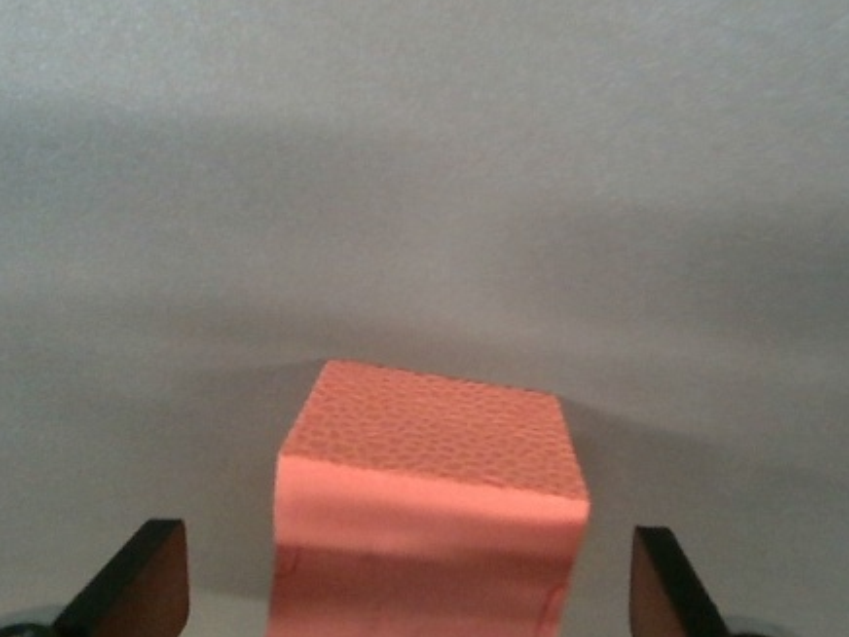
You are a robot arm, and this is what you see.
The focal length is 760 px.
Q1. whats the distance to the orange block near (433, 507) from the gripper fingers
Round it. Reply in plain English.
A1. The separation between the fingertips and the orange block near (433, 507) measures 4 cm.

